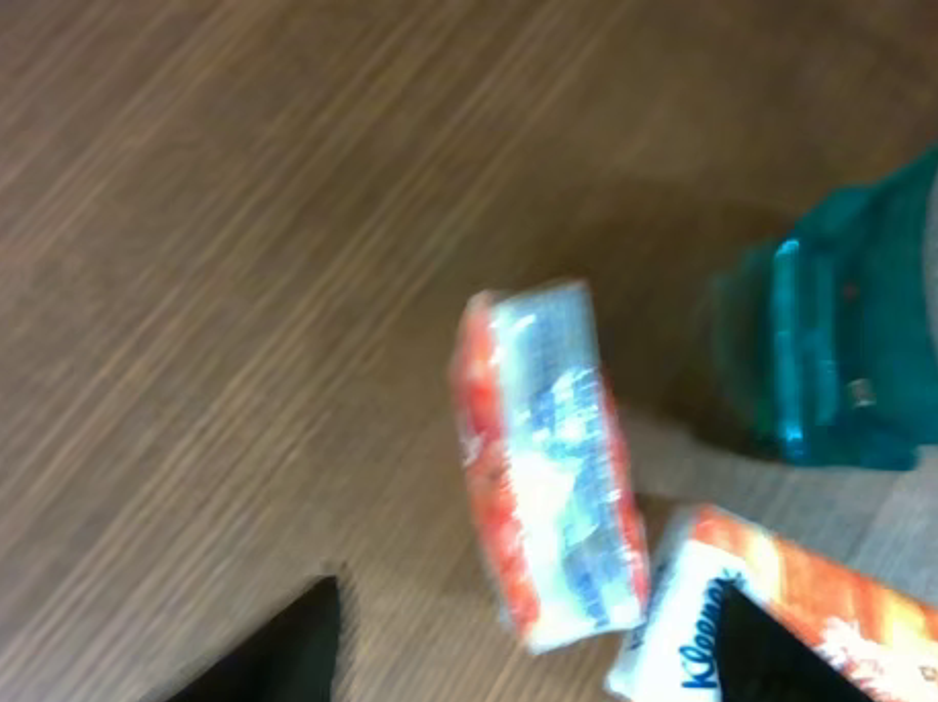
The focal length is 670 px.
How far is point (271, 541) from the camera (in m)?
0.177
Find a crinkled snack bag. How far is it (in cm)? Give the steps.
Pixel: (558, 522)
Edge pixels: (509, 298), (581, 636)
Apparent size = sqrt((581 - 509)**2 + (636 - 298)**2) = 346 px
True size ~ 7.0 cm
Distance from the camera = focal length * true size / apparent size = 670 * 7.0 / 346 = 13.6 cm
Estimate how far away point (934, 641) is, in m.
0.165
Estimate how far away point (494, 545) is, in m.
0.137
